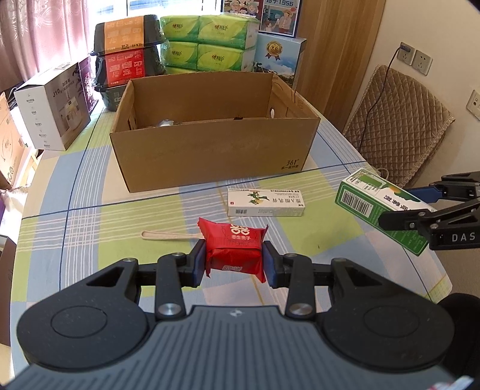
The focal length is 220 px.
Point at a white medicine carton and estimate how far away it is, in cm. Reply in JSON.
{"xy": [266, 202], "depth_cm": 35.3}
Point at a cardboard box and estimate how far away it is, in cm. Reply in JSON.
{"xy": [209, 156], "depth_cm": 35.3}
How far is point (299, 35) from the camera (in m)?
0.638
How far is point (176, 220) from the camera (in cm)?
34.4
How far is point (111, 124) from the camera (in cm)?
50.1
